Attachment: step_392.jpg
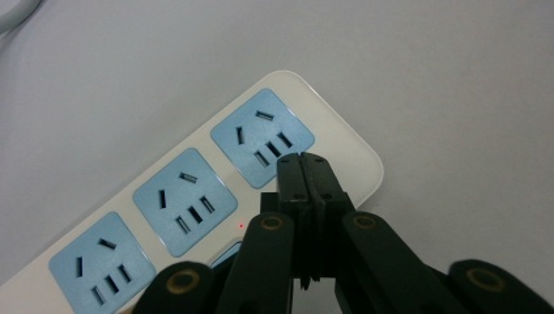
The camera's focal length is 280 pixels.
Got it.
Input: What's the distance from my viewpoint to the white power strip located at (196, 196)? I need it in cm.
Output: approx. 12.0 cm
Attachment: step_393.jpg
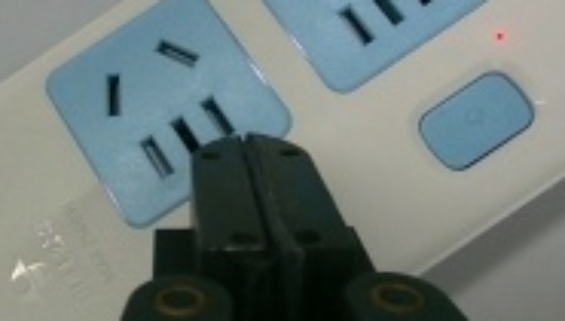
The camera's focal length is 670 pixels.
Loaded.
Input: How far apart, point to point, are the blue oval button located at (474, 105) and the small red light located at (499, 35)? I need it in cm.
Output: approx. 1.4 cm
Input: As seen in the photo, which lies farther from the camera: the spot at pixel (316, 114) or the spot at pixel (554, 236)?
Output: the spot at pixel (554, 236)
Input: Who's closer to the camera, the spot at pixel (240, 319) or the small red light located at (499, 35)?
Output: the spot at pixel (240, 319)
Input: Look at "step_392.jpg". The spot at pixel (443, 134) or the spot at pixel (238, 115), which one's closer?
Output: the spot at pixel (238, 115)
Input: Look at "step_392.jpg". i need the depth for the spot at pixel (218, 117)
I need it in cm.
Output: approx. 12.9 cm
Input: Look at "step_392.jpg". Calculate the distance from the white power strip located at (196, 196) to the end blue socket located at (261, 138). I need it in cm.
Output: approx. 3.8 cm
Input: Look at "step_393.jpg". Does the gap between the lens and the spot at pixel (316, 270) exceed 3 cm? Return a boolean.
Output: true
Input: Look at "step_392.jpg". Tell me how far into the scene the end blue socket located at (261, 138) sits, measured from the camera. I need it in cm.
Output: approx. 12.5 cm
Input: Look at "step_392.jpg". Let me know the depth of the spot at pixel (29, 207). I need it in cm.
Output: approx. 15.4 cm
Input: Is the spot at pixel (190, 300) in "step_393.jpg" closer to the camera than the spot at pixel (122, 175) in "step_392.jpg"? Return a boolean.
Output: true
